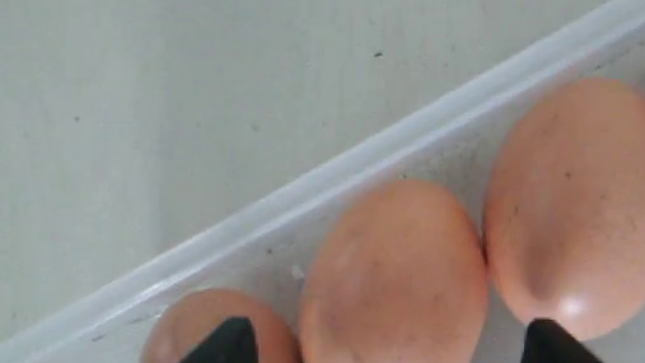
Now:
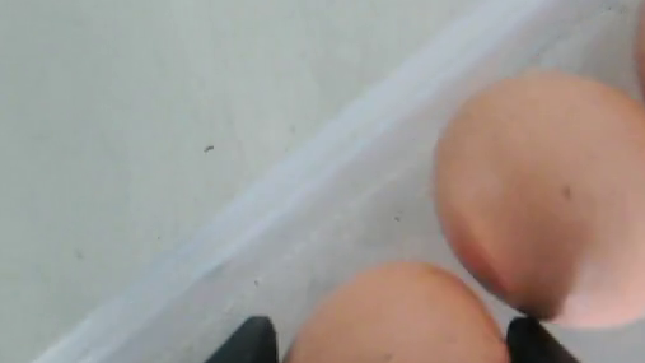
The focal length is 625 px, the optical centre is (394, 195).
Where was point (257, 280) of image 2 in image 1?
[402, 172]
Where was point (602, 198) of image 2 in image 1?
out of view
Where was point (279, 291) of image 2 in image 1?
hidden
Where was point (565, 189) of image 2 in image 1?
out of view
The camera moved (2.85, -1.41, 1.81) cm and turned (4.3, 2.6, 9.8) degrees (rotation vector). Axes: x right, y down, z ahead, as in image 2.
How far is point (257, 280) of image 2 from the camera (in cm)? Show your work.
In image 1: (402, 172)
Lens distortion: small
Corrected for the turn = (402, 172) rotated by (-4.3, -2.6, -9.8) degrees = (374, 220)
Disparity in x = 374 - 257 = 117 px
Pixels from centre = 374 - 394 = -20 px
Depth = (focal length × move right - pixels from centre × move ahead) / disparity = (625 × 2.85 - (-20) × 1.81) / 117 = (1781.25 - (-36.2)) / 117 = 1817.45 / 117 = 15.5 cm
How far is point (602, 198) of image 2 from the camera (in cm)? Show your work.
In image 1: out of view, so can't triangulate
Estimated depth ≈ 10.7 cm
